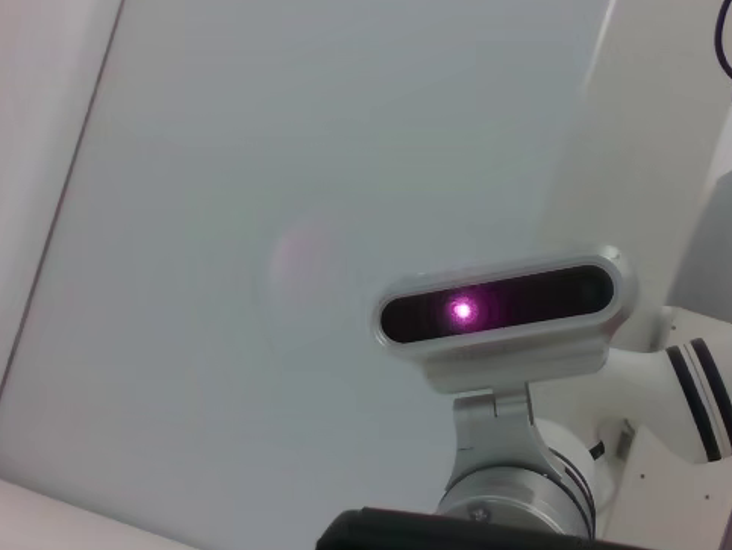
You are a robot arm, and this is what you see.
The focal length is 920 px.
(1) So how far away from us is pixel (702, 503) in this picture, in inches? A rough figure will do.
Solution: around 70 inches
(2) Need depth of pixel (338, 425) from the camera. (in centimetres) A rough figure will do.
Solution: around 76 centimetres
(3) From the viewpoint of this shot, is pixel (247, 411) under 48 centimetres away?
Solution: no
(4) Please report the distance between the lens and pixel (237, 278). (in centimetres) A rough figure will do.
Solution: around 77 centimetres
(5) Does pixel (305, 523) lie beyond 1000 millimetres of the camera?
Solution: no
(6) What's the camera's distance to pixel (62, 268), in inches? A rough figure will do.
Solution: around 31 inches
